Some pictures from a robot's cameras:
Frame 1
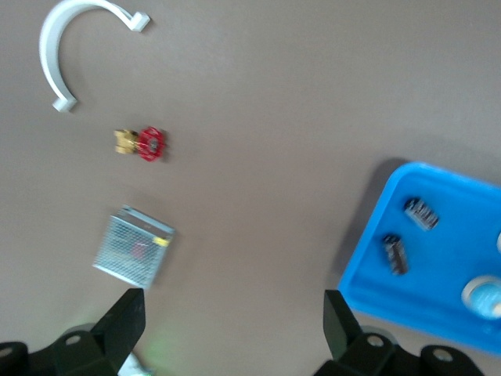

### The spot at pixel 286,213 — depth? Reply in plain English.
About 50.3 cm.

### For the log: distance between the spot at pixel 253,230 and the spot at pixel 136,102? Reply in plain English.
I get 27.7 cm.

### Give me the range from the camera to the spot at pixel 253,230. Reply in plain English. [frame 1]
About 51.8 cm.

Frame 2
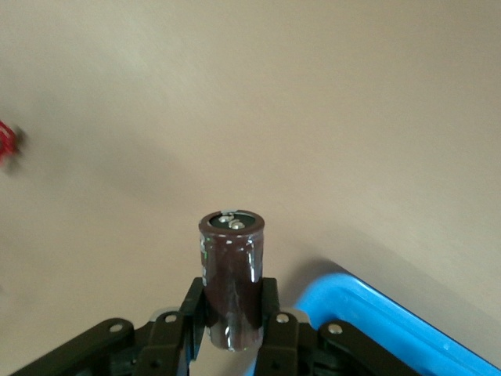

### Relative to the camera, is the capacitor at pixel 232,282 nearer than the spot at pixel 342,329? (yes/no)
No.

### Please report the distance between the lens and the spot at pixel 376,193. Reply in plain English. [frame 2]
Maybe 32.6 cm.

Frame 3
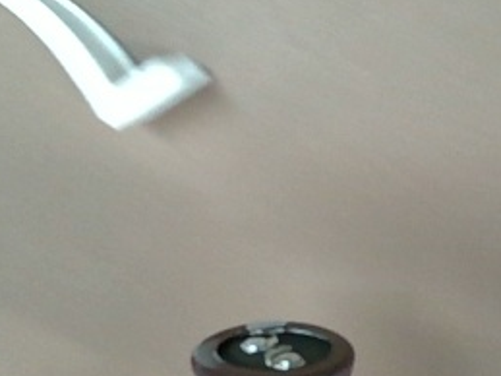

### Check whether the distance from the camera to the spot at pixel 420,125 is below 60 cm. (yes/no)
Yes.

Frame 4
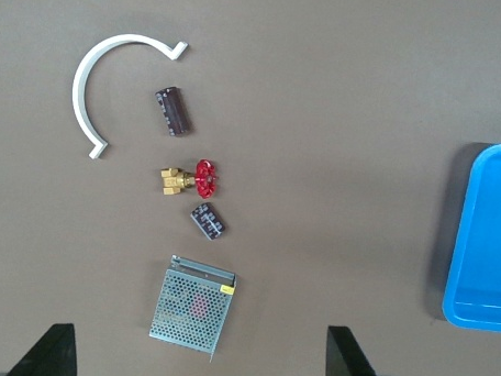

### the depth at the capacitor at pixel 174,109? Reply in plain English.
About 56.0 cm from the camera.

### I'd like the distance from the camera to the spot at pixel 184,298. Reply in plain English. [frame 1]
It's roughly 57.3 cm from the lens.

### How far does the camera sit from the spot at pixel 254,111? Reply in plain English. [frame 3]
About 23.6 cm from the camera.

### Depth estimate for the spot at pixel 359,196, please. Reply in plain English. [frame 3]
23.2 cm.

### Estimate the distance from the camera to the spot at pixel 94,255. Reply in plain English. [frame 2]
Roughly 33.7 cm.

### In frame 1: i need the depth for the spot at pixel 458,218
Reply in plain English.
Looks like 47.4 cm.

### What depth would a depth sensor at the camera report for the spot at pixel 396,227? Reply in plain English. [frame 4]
I'd estimate 62.1 cm.

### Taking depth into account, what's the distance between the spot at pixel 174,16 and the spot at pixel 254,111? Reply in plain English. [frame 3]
~3.7 cm

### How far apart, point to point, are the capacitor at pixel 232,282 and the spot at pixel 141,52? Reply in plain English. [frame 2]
Roughly 27.2 cm in a straight line.

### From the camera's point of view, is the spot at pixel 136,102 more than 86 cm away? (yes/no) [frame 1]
No.

